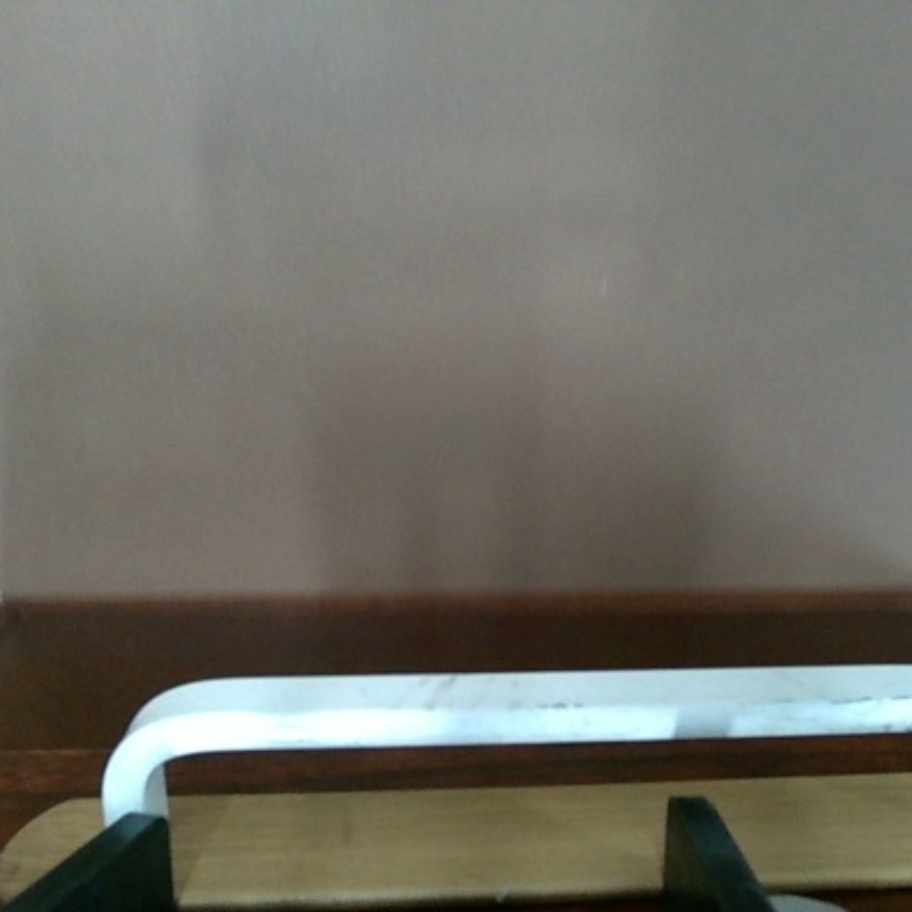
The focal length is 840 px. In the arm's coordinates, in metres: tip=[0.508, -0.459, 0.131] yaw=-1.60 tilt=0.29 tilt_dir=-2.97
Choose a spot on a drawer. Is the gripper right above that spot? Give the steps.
Drawer: pixel (557, 839)
Going straight down, the gripper lands at: (415, 842)
Error right in the picture: about 0.027 m
Error up in the picture: about 0.006 m
Picture right, in the arm's axes = (cos(yaw), sin(yaw)) = (cos(-1.60), sin(-1.60)) = (-0.029, -1.000)
Picture up, in the arm's axes = (-sin(yaw), cos(yaw)) = (1.000, -0.029)
Move = error right * picture right + error up * picture up = 0.027 * (-0.029, -1.000) + 0.006 * (1.000, -0.029) = (0.005, -0.027) m
Goal = tip + move = (0.508, -0.459) + (0.005, -0.027) = (0.513, -0.486) m
Distance to move = sqrt(0.005^2 + (-0.027)^2) = 0.027 m
Lined up (within 0.02 m)? 0.027 >= 0.02, so no
